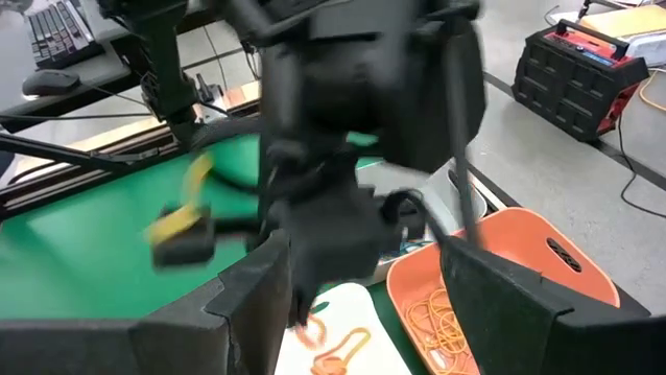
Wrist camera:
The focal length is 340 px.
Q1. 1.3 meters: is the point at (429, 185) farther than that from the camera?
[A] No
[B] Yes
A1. [A] No

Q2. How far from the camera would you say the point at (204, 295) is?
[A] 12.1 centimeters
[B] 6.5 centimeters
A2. [B] 6.5 centimeters

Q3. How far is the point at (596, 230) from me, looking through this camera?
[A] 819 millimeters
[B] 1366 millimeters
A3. [B] 1366 millimeters

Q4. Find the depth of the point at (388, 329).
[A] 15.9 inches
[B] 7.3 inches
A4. [A] 15.9 inches

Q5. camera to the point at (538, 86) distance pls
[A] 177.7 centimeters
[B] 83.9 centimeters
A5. [A] 177.7 centimeters

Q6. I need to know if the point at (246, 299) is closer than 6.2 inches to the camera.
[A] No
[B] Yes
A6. [B] Yes

